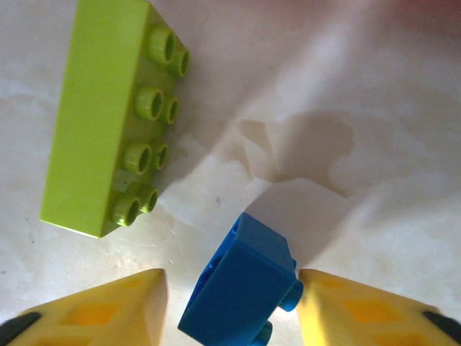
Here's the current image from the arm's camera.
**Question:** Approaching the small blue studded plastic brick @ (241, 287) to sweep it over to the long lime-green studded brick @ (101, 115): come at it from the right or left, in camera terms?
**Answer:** Right

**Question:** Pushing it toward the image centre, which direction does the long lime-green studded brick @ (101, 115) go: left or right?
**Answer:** Right

